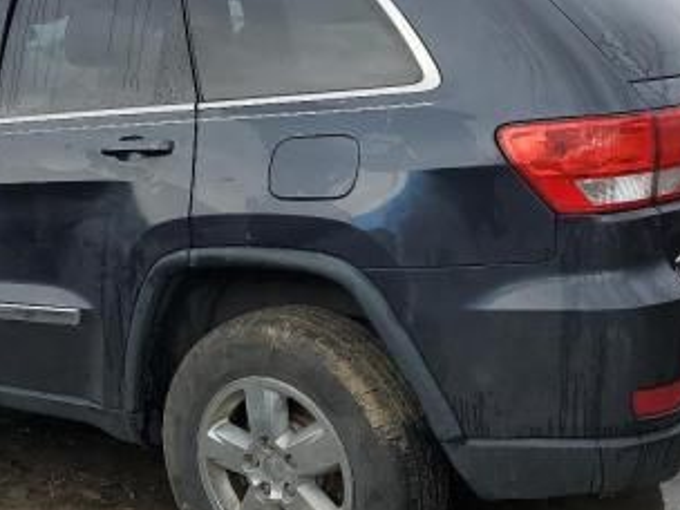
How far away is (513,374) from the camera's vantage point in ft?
8.94

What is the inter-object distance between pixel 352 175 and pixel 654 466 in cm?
100

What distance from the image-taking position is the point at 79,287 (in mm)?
3347

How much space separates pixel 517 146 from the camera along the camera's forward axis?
2666mm

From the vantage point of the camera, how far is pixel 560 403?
107 inches

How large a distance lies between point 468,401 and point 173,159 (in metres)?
1.05

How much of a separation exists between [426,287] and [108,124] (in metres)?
1.14

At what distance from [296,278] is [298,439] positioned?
43cm

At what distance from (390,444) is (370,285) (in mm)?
405

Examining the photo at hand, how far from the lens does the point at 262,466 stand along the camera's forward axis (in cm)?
306

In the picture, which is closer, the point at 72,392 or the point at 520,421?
the point at 520,421

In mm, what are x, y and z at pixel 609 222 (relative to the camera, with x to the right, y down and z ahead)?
(607, -74, 2640)

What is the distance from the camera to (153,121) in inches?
126

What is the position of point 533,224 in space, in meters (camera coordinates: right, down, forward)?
(0.44, -0.07, 2.66)

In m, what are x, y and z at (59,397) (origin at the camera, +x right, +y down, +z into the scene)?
(-0.89, 0.45, 3.51)

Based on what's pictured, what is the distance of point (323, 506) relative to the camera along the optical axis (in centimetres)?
301

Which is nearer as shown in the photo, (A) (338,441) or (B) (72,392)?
(A) (338,441)

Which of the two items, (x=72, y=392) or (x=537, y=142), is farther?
(x=72, y=392)

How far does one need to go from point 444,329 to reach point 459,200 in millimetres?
317

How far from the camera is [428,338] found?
2.79 meters

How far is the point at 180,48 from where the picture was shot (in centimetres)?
324
